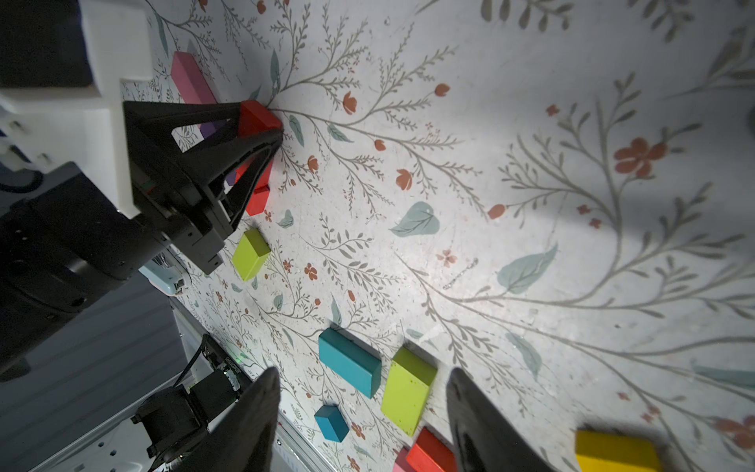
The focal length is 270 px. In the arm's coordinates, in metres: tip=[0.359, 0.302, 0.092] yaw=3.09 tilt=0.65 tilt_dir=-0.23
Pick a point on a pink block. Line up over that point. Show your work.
Pink block: pixel (187, 76)
Spot straight below the gripper: (452, 281)
Offset right in the picture ≈ -0.255 m
Offset up in the picture ≈ 0.119 m
Picture right, in the arm's axes = (cos(yaw), sin(yaw)) = (cos(3.09), sin(3.09)) = (-0.999, 0.052)
Picture up, in the arm's axes = (-sin(yaw), cos(yaw)) = (-0.052, -0.999)
Move = offset right · picture right + offset up · picture up = -0.255 · (-0.999, 0.052) + 0.119 · (-0.052, -0.999) = (0.249, -0.132) m
Target = tip + move = (0.359, 0.302) + (0.249, -0.132) = (0.608, 0.170) m
Distance to move = √(0.249² + (-0.132)²) = 0.282 m
Already lined up (within 0.02 m)? 0.282 ≥ 0.02, so no
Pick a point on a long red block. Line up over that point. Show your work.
Long red block: pixel (428, 448)
Spot straight below the gripper: (452, 281)
Offset right in the picture ≈ 0.000 m
Offset up in the picture ≈ -0.133 m
Picture right, in the arm's axes = (cos(yaw), sin(yaw)) = (cos(3.09), sin(3.09)) = (-0.999, 0.052)
Picture up, in the arm's axes = (-sin(yaw), cos(yaw)) = (-0.052, -0.999)
Move = offset right · picture right + offset up · picture up = 0.000 · (-0.999, 0.052) + (-0.133) · (-0.052, -0.999) = (0.007, 0.133) m
Target = tip + move = (0.359, 0.302) + (0.007, 0.133) = (0.366, 0.435) m
Distance to move = √(0.007² + 0.133²) = 0.133 m
Already lined up (within 0.02 m)? 0.133 ≥ 0.02, so no
